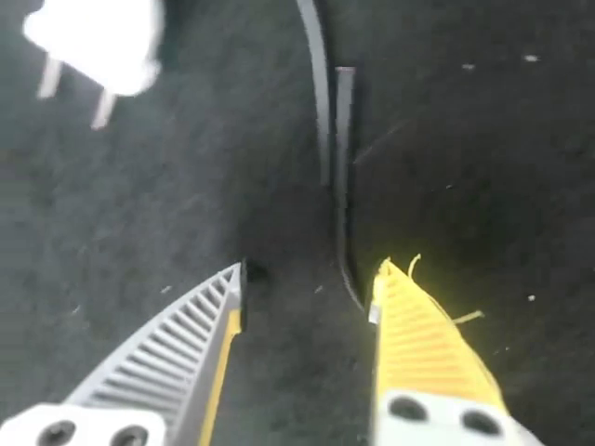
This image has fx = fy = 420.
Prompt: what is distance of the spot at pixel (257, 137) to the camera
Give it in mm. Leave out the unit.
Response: 107

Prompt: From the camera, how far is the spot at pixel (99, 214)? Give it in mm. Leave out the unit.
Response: 114

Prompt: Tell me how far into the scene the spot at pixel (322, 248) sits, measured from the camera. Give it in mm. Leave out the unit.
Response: 120

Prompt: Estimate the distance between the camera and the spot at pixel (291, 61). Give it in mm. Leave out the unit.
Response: 101

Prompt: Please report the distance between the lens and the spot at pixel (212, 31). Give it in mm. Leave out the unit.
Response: 98

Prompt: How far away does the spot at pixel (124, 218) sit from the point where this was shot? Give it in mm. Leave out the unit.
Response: 115

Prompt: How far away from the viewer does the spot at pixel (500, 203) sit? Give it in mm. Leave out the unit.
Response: 117

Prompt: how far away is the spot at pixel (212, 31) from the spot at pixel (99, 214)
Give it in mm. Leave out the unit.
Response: 56

